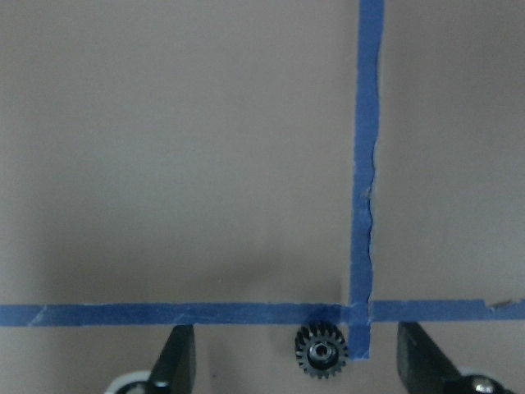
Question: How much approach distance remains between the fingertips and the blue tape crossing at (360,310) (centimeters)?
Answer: approximately 0.7 centimeters

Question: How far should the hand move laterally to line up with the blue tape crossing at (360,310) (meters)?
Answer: 0.029 meters right

